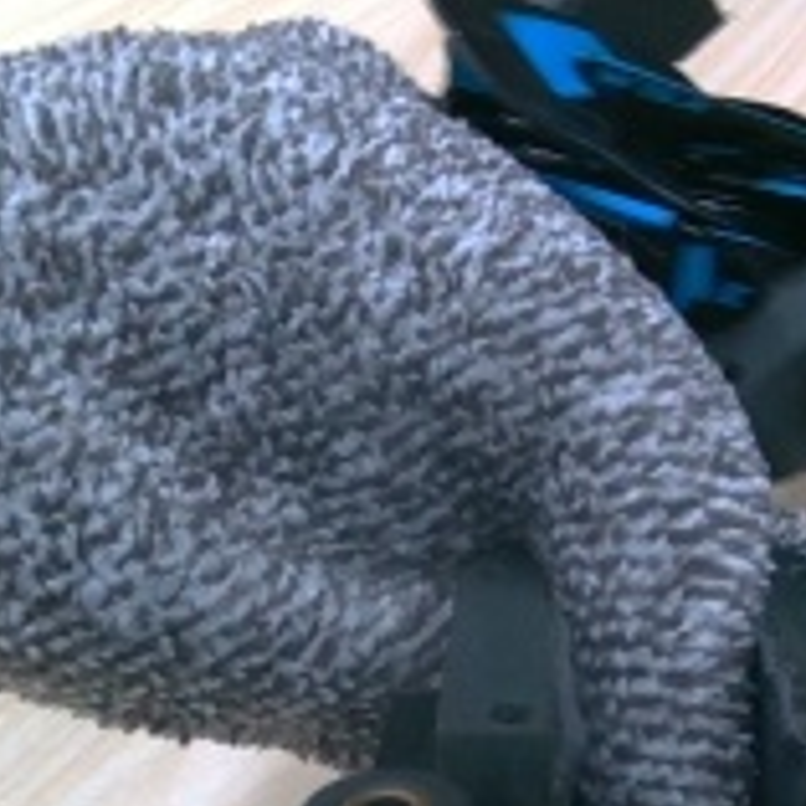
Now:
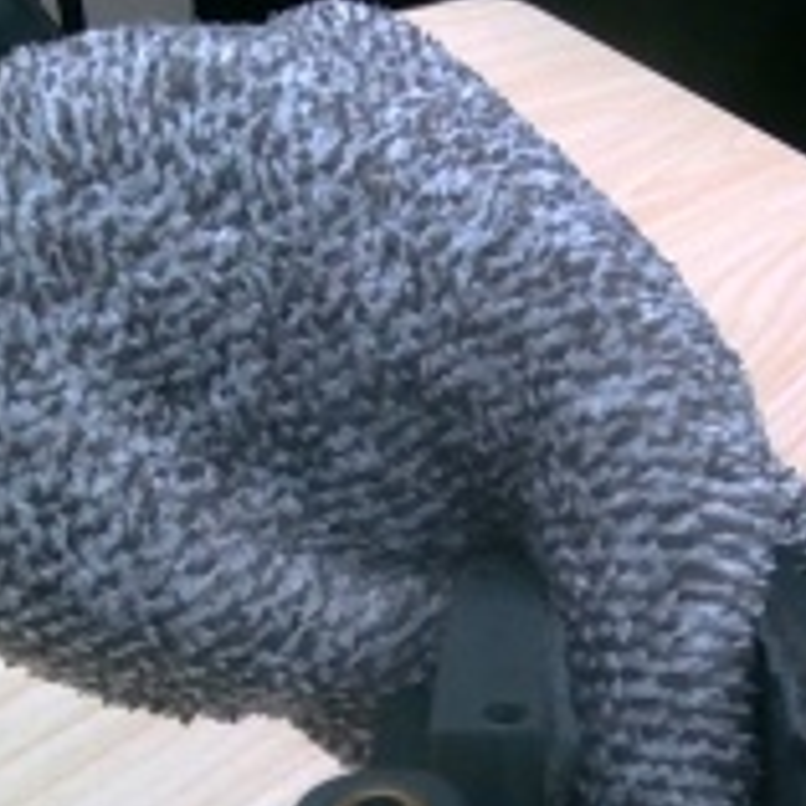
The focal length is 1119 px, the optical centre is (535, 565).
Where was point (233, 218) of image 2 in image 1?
moved
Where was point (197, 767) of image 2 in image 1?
out of view
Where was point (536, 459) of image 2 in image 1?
moved
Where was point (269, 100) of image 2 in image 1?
moved
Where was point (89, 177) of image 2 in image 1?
moved
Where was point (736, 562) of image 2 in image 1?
moved
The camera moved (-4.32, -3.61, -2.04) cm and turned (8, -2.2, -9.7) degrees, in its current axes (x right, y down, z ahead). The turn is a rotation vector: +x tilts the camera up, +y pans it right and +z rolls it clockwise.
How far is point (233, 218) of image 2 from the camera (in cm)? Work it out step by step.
In image 1: it moved, so can't triangulate
Estimated depth ≈ 9.0 cm
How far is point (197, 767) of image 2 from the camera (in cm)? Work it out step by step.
In image 1: out of view, so can't triangulate
Estimated depth ≈ 24.2 cm
